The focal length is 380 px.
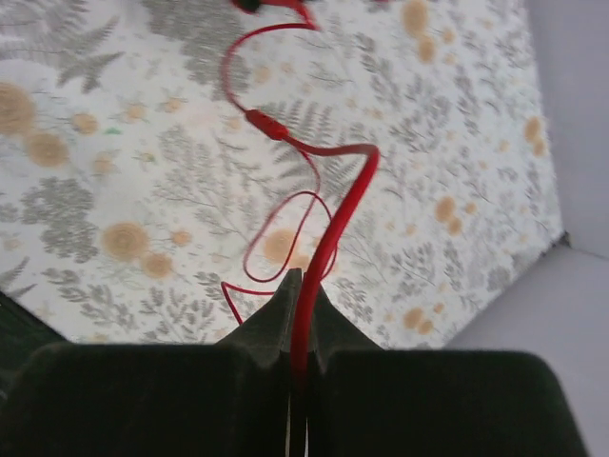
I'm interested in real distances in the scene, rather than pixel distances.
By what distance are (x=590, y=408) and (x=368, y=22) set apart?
2.006 feet

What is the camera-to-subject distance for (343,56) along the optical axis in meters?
0.415

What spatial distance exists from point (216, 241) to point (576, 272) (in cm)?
68.6

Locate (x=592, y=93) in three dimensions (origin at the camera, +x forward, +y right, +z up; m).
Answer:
(0.534, 0.415, 0.200)

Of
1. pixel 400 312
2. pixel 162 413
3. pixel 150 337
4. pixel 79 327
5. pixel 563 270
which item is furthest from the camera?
pixel 563 270

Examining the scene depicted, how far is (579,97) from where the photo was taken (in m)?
0.551

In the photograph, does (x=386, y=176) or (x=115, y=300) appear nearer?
(x=115, y=300)

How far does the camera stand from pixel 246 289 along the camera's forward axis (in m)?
0.455

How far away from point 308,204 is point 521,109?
1.242 ft

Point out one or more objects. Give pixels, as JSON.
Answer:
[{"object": "thin red cable", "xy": [350, 204]}]

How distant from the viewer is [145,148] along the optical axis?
1.171ft

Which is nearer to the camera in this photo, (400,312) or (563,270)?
(400,312)

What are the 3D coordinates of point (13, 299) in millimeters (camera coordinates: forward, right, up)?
(348, -274, -63)

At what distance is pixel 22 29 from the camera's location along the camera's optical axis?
11.49 inches

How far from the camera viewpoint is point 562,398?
0.032m

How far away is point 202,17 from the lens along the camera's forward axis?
343 mm

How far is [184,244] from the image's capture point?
40.3 centimetres

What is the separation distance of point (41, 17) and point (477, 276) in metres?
0.667
